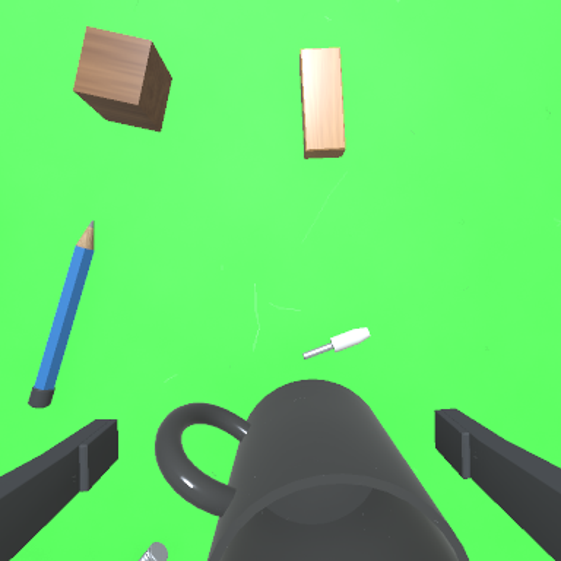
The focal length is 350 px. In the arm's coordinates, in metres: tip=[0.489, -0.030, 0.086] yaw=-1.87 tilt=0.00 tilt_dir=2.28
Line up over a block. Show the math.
Block: pixel (322, 102)
Where the gripper would land: (280, 370)
Error right in the picture ≈ 0.026 m
Error up in the picture ≈ 0.148 m
Picture right, in the arm's axes = (cos(yaw), sin(yaw)) = (cos(-1.87), sin(-1.87)) = (-0.295, -0.956)
Picture up, in the arm's axes = (-sin(yaw), cos(yaw)) = (0.956, -0.295)
Move = error right × picture right + error up × picture up = 0.026 × (-0.295, -0.956) + 0.148 × (0.956, -0.295) = (0.134, -0.069) m
Target = tip + move = (0.489, -0.030) + (0.134, -0.069) = (0.623, -0.099) m
Length of the move = √(0.134² + (-0.069)²) = 0.151 m
Lined up before the move (within 0.02 m)? 0.151 ≥ 0.02, so no
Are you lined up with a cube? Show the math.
Cube: pixel (123, 79)
Where the gripper would land: (280, 370)
Error right in the picture ≈ -0.072 m
Error up in the picture ≈ 0.153 m
Picture right, in the arm's axes = (cos(yaw), sin(yaw)) = (cos(-1.87), sin(-1.87)) = (-0.295, -0.956)
Picture up, in the arm's axes = (-sin(yaw), cos(yaw)) = (0.956, -0.295)
Move = error right × picture right + error up × picture up = -0.072 × (-0.295, -0.956) + 0.153 × (0.956, -0.295) = (0.168, 0.024) m
Target = tip + move = (0.489, -0.030) + (0.168, 0.024) = (0.657, -0.006) m
Length of the move = √(0.168² + 0.024²) = 0.170 m
Lined up (within 0.02 m)? 0.170 ≥ 0.02, so no
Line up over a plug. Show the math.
Plug: pixel (341, 342)
Where the gripper would land: (280, 370)
Error right in the picture ≈ 0.035 m
Error up in the picture ≈ 0.017 m
Picture right, in the arm's axes = (cos(yaw), sin(yaw)) = (cos(-1.87), sin(-1.87)) = (-0.295, -0.956)
Picture up, in the arm's axes = (-sin(yaw), cos(yaw)) = (0.956, -0.295)
Move = error right × picture right + error up × picture up = 0.035 × (-0.295, -0.956) + 0.017 × (0.956, -0.295) = (0.006, -0.038) m
Target = tip + move = (0.489, -0.030) + (0.006, -0.038) = (0.495, -0.068) m
Length of the move = √(0.006² + (-0.038)²) = 0.038 m
Lined up before the move (within 0.02 m)? 0.038 ≥ 0.02, so no
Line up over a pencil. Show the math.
Pencil: pixel (63, 320)
Where the gripper would land: (280, 370)
Error right in the picture ≈ -0.118 m
Error up in the picture ≈ 0.034 m
Picture right, in the arm's axes = (cos(yaw), sin(yaw)) = (cos(-1.87), sin(-1.87)) = (-0.295, -0.956)
Picture up, in the arm's axes = (-sin(yaw), cos(yaw)) = (0.956, -0.295)
Move = error right × picture right + error up × picture up = -0.118 × (-0.295, -0.956) + 0.034 × (0.956, -0.295) = (0.067, 0.103) m
Target = tip + move = (0.489, -0.030) + (0.067, 0.103) = (0.556, 0.073) m
Length of the move = √(0.067² + 0.103²) = 0.123 m
Lined up before the move (within 0.02 m)? 0.123 ≥ 0.02, so no
